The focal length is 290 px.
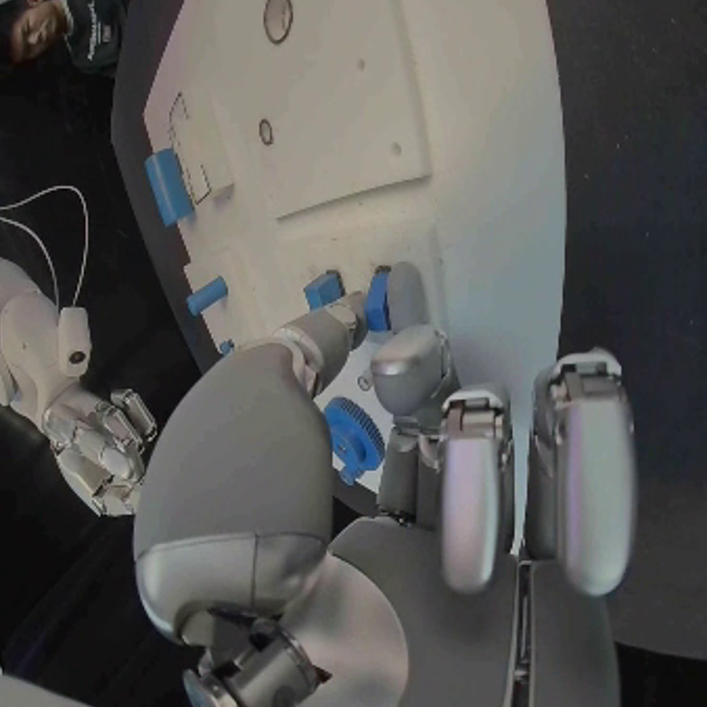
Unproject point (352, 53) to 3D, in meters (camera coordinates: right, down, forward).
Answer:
(-0.002, -0.094, 0.088)

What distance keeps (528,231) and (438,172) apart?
38 mm

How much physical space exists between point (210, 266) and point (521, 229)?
10.63 inches

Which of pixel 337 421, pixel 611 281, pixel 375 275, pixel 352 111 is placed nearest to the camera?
pixel 611 281

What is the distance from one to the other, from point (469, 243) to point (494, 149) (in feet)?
0.102

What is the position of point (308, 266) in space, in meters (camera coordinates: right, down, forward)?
(-0.026, -0.040, 0.161)

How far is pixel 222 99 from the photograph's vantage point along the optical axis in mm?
146

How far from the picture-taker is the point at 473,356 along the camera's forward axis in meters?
0.125

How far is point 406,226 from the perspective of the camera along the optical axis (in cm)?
11.3

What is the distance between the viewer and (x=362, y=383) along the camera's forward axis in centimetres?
19.0

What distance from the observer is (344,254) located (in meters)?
0.138

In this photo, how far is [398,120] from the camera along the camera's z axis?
0.301ft

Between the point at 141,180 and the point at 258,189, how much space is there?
1.243 feet

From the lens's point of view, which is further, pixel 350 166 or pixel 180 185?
pixel 180 185

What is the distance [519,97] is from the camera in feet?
0.220

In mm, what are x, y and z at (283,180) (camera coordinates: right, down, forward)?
(-39, -75, 142)

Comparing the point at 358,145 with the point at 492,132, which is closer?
the point at 492,132

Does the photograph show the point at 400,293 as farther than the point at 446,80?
Yes

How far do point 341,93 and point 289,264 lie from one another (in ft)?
0.306

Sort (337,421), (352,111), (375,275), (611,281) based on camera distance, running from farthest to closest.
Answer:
(337,421), (375,275), (352,111), (611,281)

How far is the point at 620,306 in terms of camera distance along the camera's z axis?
0.252 ft

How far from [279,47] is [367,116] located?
0.199 ft

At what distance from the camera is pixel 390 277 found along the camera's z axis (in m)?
0.117
